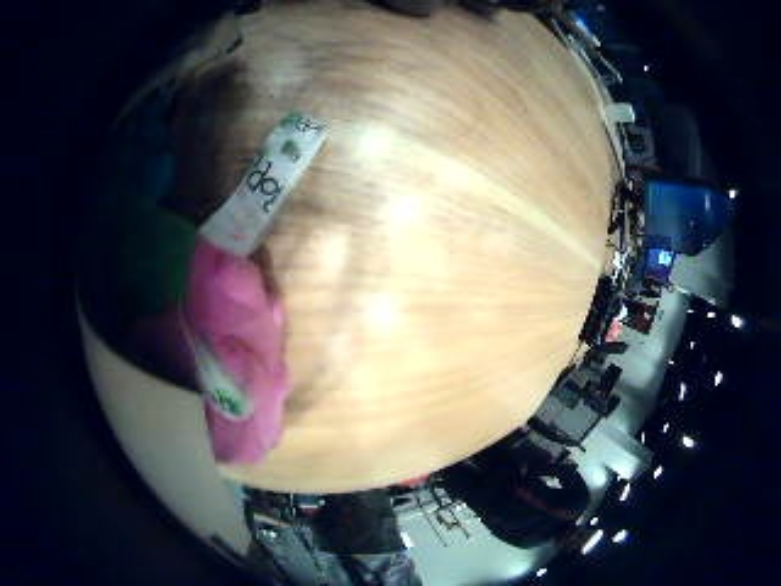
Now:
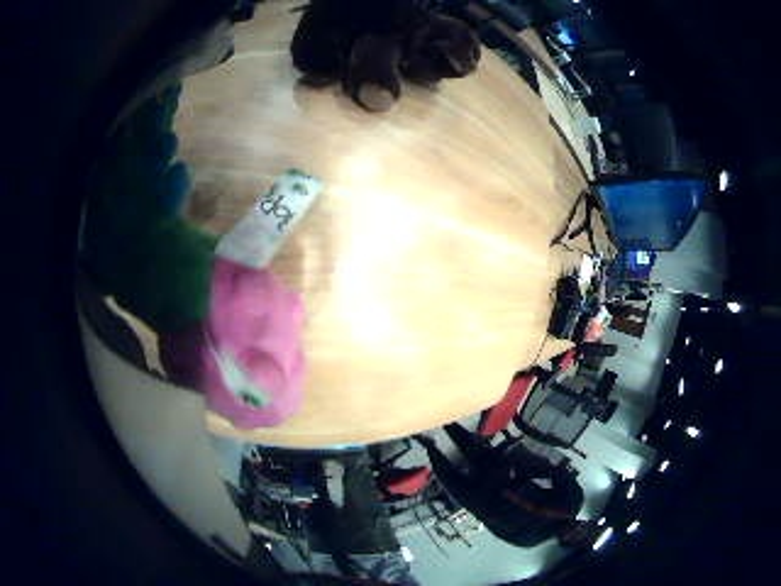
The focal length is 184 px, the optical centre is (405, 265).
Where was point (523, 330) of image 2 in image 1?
[569, 346]
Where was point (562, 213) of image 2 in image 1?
[606, 204]
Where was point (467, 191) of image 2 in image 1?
[552, 162]
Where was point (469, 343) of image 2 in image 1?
[522, 376]
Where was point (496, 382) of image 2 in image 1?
[532, 403]
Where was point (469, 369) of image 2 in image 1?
[513, 402]
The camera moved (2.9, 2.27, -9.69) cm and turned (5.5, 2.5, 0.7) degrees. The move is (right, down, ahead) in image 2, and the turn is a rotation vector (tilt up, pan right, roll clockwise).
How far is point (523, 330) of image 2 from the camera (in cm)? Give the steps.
Same point in image 1: (569, 346)
Lens distortion: too large to triangulate
Depth ≈ 31.8 cm
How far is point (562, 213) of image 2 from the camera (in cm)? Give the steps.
Same point in image 1: (606, 204)
Lens distortion: too large to triangulate
Depth ≈ 41.9 cm
